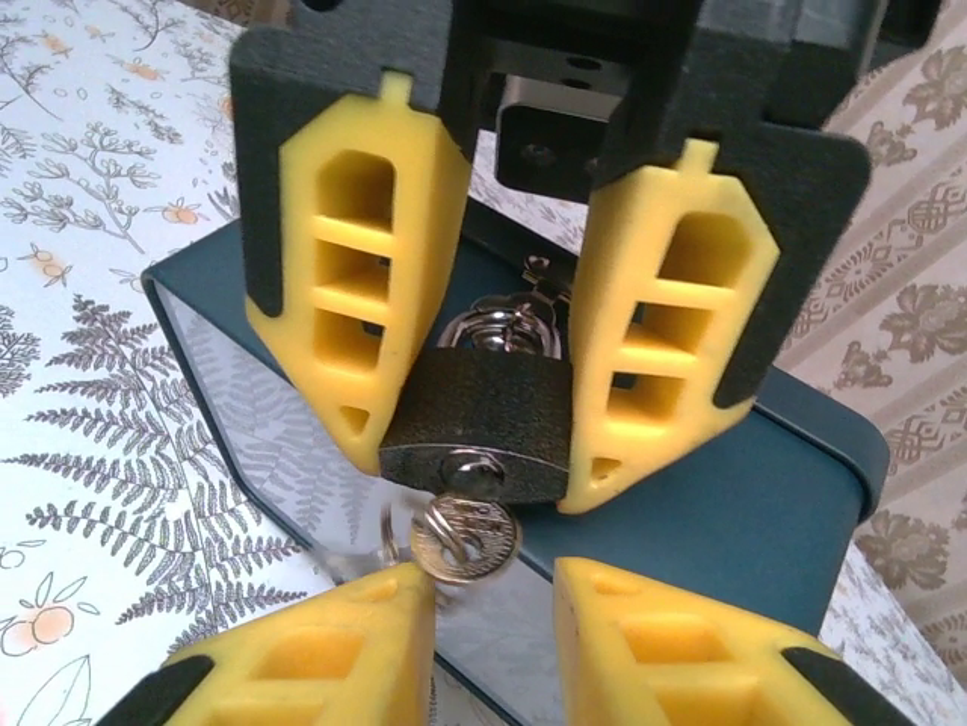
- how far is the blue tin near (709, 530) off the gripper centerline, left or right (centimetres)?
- 4.2 cm to the right
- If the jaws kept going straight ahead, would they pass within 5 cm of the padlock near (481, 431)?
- yes
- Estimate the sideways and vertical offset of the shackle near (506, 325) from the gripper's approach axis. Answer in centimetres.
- 0.3 cm to the right, 2.9 cm up
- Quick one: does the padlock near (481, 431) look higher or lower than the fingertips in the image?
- higher
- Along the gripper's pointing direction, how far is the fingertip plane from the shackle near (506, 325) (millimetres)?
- about 40 mm
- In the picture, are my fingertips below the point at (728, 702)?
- no
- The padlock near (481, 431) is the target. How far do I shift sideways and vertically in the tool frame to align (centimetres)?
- 0.2 cm to the left, 2.3 cm up
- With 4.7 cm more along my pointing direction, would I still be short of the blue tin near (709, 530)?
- no
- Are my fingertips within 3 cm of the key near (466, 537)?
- yes
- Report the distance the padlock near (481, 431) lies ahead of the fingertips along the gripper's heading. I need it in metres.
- about 0.010 m
